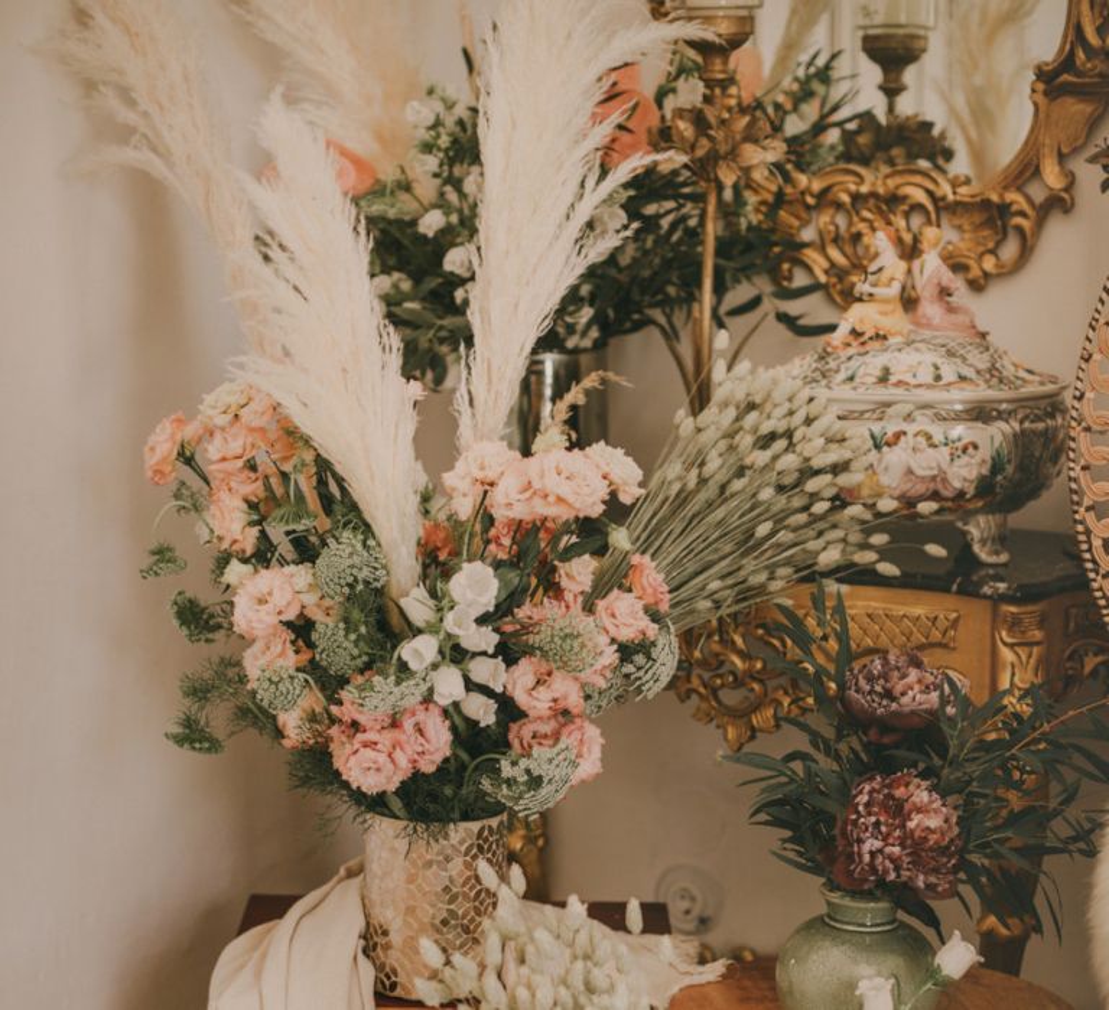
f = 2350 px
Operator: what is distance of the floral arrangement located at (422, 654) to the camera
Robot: around 199 cm
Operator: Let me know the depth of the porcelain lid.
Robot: around 219 cm
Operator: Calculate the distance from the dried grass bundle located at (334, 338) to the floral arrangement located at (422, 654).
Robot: around 28 cm
